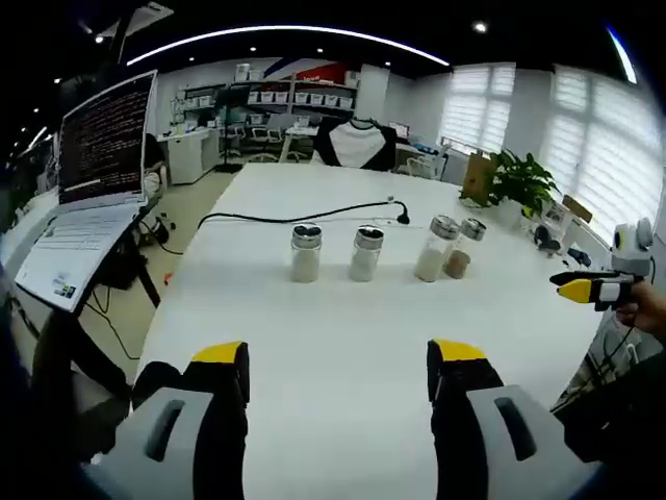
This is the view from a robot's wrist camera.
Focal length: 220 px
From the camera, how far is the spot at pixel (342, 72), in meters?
3.807 meters.

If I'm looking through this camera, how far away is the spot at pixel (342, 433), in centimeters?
16.8 centimeters.

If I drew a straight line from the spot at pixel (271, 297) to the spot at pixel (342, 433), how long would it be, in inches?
8.6 inches.

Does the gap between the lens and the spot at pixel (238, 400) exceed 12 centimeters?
No.

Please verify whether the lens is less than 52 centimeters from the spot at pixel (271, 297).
Yes.

